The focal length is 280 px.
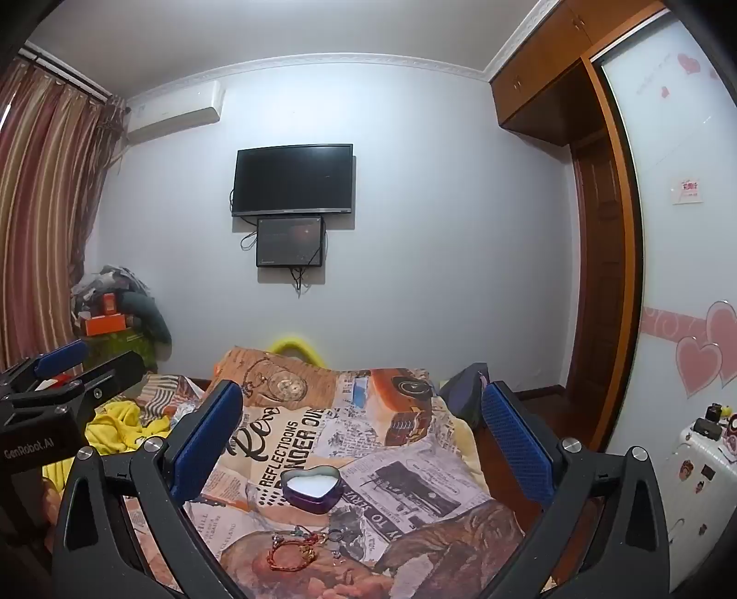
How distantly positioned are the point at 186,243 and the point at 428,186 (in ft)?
5.242

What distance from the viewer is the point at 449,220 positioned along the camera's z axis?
5.456ft

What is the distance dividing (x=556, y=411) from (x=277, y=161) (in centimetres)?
253.2

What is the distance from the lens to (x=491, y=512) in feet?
1.038

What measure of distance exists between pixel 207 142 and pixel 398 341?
6.109ft

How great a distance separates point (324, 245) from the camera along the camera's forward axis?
5.345 ft

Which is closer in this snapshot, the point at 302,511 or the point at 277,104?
the point at 302,511

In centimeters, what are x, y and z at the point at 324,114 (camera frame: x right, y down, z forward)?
(-22.7, -123.3, 154.2)

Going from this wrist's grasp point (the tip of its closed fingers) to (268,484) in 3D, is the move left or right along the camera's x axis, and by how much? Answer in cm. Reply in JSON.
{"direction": "left", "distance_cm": 16.0}

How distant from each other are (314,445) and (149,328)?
5.264 feet

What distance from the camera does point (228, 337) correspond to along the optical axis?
1681 mm

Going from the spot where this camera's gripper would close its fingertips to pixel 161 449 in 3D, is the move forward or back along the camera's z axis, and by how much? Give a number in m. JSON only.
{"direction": "back", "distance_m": 0.068}

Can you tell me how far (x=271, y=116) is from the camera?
152.2 centimetres

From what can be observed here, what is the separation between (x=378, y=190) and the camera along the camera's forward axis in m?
1.622

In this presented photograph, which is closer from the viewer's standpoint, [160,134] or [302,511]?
[302,511]

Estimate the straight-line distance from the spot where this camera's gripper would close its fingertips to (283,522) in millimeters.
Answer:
357

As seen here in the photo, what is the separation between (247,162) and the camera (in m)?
1.489

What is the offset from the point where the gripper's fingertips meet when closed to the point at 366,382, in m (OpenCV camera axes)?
(0.026, 0.244, 0.879)

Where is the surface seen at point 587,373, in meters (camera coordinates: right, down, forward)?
(1.669, 0.505, 1.538)

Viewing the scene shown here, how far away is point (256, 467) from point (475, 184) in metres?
1.881

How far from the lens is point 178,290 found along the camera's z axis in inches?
63.88

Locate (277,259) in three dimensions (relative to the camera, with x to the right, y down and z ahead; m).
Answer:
(-0.462, -0.257, 1.569)

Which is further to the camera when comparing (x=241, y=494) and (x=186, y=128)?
(x=186, y=128)

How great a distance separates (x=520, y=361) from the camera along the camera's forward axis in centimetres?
181.4

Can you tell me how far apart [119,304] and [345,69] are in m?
2.148
